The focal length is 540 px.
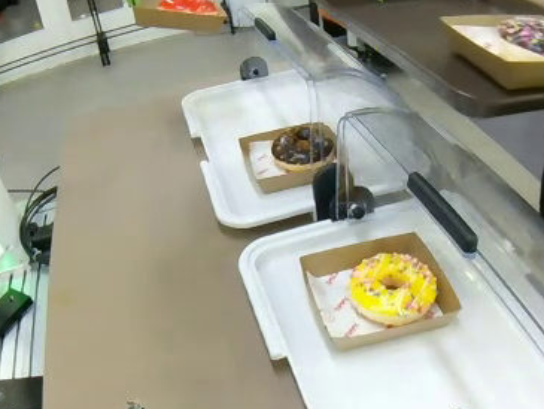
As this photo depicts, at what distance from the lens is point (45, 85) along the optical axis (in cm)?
365.9

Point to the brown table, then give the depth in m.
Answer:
[149,288], 0.650 m

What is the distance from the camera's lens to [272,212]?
702 millimetres

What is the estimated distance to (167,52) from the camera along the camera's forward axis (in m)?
3.774

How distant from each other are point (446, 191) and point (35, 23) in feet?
13.510

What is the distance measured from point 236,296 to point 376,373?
19.6cm

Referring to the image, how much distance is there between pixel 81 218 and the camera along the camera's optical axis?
797 mm

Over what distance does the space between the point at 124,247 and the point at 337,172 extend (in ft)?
1.012

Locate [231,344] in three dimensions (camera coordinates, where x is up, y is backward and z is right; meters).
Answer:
(-0.149, -0.565, -0.043)

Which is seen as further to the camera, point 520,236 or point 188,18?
point 188,18

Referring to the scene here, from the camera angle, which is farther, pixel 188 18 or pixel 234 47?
pixel 234 47

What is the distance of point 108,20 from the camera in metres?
3.897

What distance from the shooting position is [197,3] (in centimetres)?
82.0

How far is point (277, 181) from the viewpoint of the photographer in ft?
2.469

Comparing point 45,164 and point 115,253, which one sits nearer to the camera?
point 115,253

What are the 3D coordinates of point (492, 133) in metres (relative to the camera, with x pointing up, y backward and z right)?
(0.378, -2.570, 1.107)

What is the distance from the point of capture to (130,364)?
55.7 cm

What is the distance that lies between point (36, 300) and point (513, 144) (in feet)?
7.586
